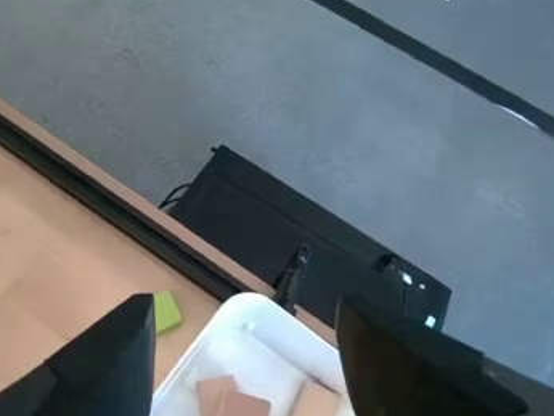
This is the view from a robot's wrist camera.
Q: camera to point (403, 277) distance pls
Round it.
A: 3 ft.
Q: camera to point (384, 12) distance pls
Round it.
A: 6 ft.
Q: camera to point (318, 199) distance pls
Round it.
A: 5 ft.
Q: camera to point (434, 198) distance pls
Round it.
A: 5 ft.
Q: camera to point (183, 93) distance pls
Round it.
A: 5 ft.
